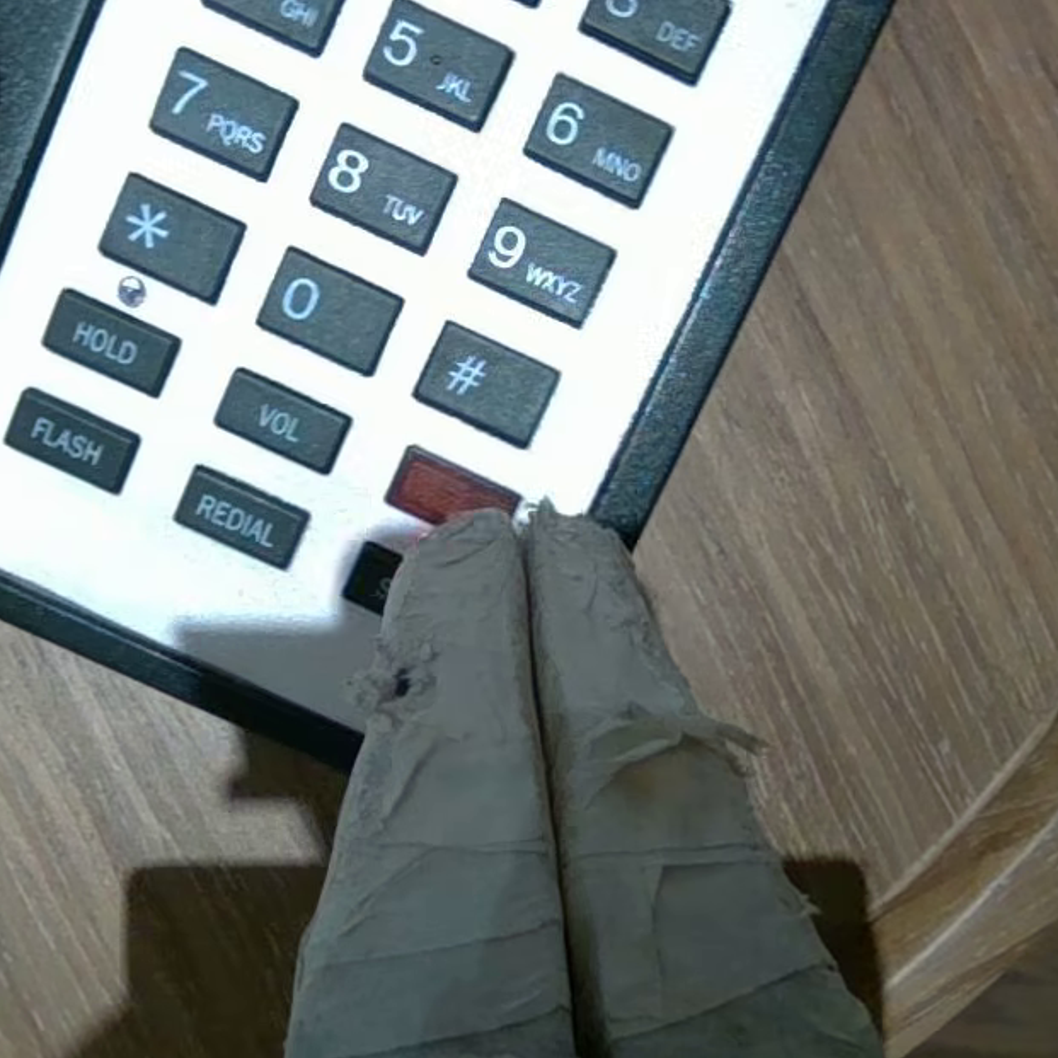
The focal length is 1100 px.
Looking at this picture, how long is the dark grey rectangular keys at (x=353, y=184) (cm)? 1.4 centimeters
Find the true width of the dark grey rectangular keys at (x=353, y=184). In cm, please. 1.0 centimeters
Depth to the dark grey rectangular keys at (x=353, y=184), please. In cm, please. 12.7 centimeters
